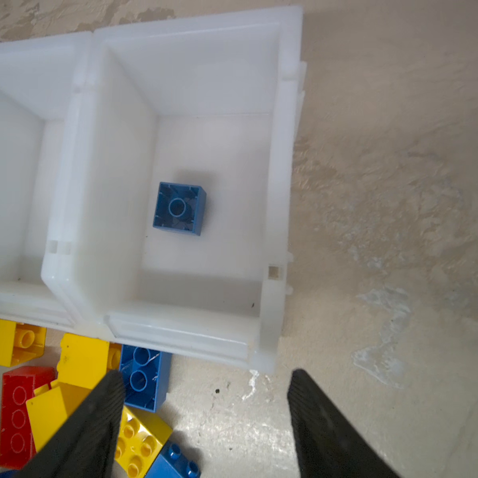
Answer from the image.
Moving the yellow lego located at x=10, y=342 over to the blue lego located at x=180, y=208 requires a horizontal shift in the frame to the right.
The way the yellow lego located at x=10, y=342 must go, vertically in the frame, to land at the blue lego located at x=180, y=208 is up.
